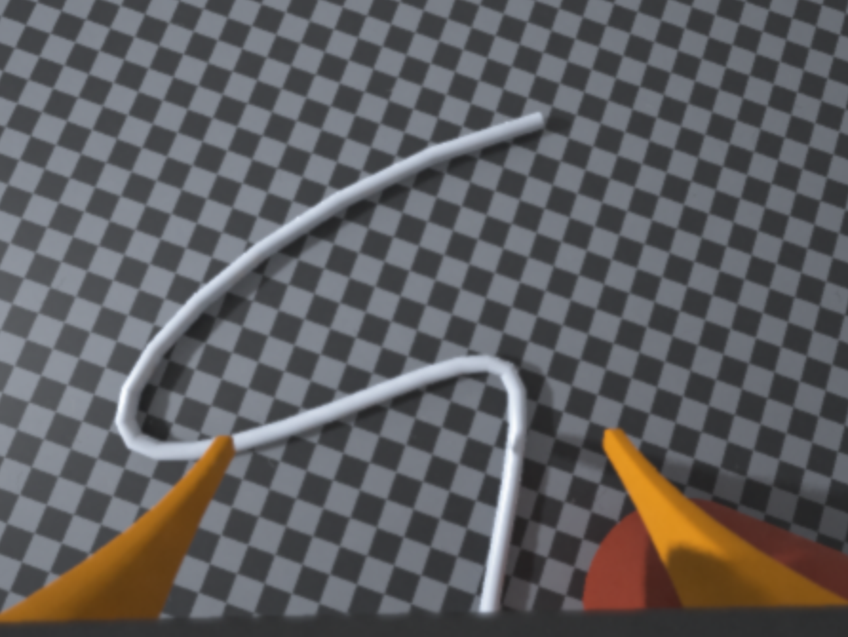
The spot at <613, 485> is located 8.3 cm from the end effector's fingertips.
